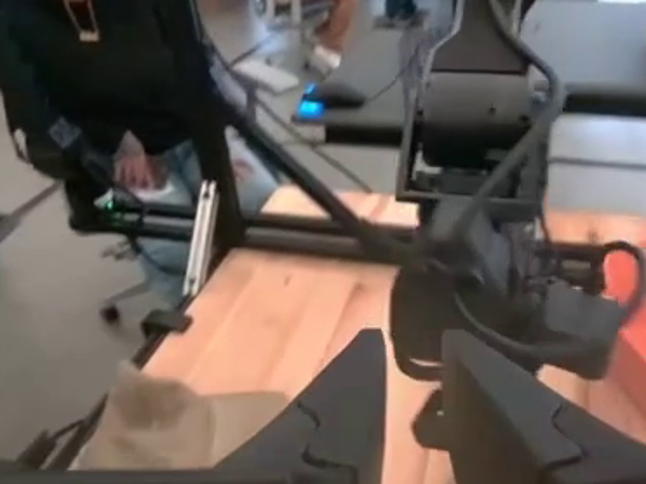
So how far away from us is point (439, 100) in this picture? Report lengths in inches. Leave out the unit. 12.3
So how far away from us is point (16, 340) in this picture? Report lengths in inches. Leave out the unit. 80.6
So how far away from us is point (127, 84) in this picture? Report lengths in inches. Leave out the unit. 51.6
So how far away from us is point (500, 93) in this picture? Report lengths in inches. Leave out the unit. 12.0
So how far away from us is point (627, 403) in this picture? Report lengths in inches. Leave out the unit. 21.4
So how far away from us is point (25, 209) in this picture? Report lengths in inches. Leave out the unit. 111.2
